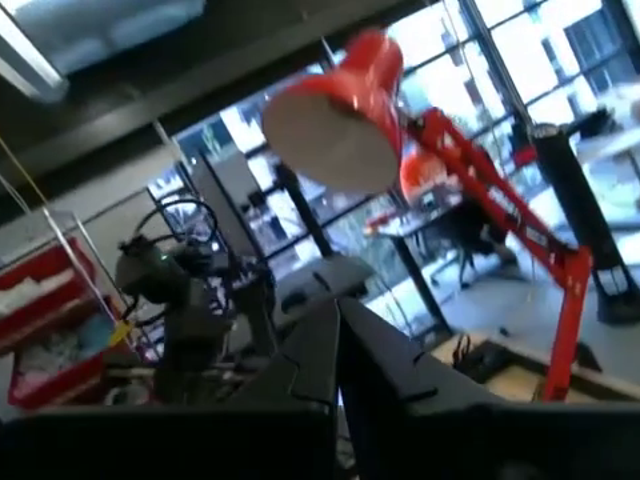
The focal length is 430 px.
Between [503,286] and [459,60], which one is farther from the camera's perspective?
[459,60]

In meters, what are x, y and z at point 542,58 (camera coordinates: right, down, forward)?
(2.381, -1.957, 4.720)

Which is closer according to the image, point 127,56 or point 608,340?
point 608,340

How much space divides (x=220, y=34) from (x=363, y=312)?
406.7 centimetres

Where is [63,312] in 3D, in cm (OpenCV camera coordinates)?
(-140.0, 39.6, 227.6)

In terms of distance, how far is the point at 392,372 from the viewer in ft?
0.219

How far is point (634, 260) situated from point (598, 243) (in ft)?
2.478

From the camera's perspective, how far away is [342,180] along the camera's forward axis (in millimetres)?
392

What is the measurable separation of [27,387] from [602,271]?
115.51 inches

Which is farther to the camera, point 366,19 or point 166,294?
point 366,19

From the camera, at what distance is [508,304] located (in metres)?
2.835

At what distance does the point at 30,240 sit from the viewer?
2799mm

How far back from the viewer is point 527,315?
102.20 inches

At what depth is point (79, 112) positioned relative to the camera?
327.3 centimetres

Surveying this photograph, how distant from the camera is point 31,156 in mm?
3149

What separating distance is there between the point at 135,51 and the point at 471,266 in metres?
3.255

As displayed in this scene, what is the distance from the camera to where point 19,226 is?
9.658 feet

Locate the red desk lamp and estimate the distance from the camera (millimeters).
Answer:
(366, 114), 327 millimeters
